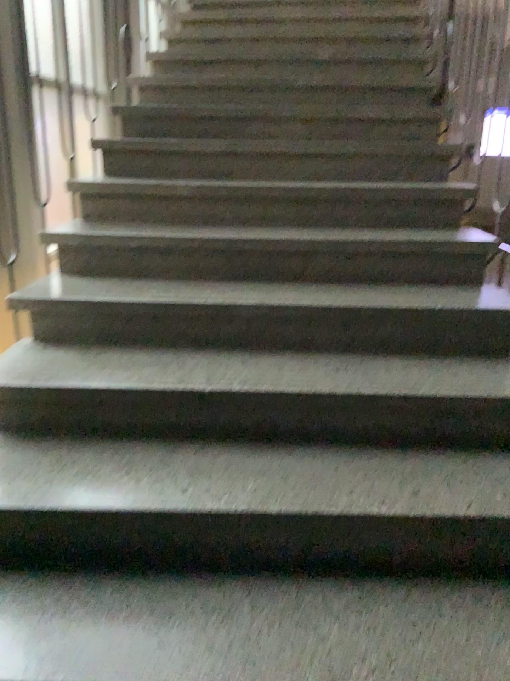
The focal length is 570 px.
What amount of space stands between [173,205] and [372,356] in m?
1.06

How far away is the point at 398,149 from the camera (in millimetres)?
2623

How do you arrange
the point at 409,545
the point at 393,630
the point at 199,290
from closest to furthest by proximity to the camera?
the point at 393,630 → the point at 409,545 → the point at 199,290

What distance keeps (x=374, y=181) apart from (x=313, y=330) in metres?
1.01

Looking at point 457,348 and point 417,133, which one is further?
point 417,133

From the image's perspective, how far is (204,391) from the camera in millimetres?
1548

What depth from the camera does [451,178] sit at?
2.39m

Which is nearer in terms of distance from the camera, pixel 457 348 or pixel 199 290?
pixel 457 348

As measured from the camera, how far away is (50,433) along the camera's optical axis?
1581 mm

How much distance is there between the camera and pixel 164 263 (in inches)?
81.3

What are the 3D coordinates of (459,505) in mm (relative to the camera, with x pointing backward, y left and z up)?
(-1306, -473, -396)

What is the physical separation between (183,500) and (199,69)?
284cm

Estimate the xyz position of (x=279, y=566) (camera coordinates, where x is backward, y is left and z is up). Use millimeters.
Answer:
(-1325, -58, -544)

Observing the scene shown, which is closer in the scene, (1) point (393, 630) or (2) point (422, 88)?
(1) point (393, 630)

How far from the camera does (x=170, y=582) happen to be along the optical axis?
1.29 metres

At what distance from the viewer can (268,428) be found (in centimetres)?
155

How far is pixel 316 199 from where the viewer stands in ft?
7.82

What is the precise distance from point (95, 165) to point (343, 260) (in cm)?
128

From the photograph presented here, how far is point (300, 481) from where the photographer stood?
1.40m

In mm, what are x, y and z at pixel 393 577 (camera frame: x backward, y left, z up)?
(-1311, -321, -563)

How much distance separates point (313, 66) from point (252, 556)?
9.52ft

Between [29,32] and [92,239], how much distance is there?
76 cm

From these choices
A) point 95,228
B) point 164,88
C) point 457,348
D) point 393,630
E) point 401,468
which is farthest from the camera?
point 164,88
